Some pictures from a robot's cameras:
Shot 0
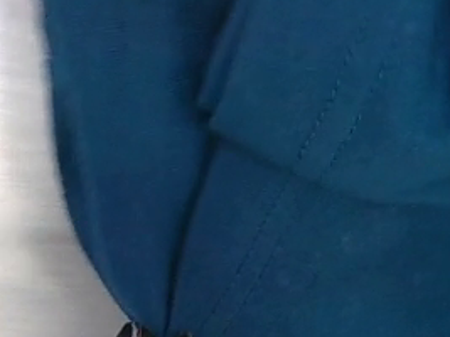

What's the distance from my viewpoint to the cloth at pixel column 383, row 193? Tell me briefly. Maybe 0.156 meters.
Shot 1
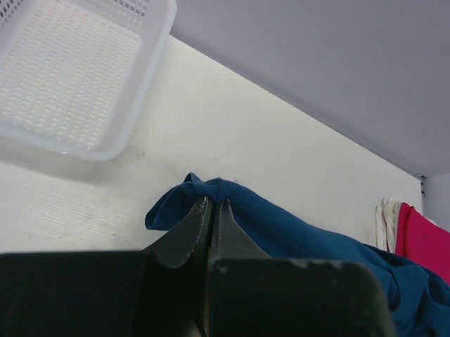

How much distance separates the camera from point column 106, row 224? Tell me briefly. About 0.439 meters from the camera.
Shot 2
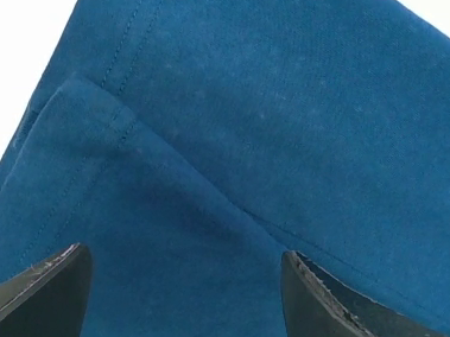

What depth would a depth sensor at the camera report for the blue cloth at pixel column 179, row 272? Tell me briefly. 0.178 meters.
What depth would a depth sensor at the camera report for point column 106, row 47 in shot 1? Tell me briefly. 0.518 meters.
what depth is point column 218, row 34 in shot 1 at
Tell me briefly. That's 0.573 meters.
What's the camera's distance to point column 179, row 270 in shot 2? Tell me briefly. Its depth is about 0.178 meters.
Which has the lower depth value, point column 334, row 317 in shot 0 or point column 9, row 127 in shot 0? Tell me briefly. Looks like point column 9, row 127 in shot 0.
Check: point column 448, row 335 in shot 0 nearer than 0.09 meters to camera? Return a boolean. False
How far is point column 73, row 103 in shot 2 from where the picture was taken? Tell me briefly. Around 0.156 meters.
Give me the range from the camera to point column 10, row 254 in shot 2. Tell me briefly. That's 0.160 meters.
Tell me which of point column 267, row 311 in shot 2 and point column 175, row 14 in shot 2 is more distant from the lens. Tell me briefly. Point column 267, row 311 in shot 2 is the farther one.
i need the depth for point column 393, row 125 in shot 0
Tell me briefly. Looks like 0.144 meters.
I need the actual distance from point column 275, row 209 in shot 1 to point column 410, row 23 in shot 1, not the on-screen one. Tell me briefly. Somewhere around 0.492 meters.
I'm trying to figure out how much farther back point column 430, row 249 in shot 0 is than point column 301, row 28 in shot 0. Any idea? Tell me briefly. Estimated 0.031 meters.
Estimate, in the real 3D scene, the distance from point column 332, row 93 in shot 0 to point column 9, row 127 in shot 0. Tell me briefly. Around 0.067 meters, point to point.
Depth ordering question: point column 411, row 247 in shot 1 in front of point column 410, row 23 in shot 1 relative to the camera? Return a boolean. False
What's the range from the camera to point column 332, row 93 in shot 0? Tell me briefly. The camera is 0.142 meters from point column 332, row 93 in shot 0.
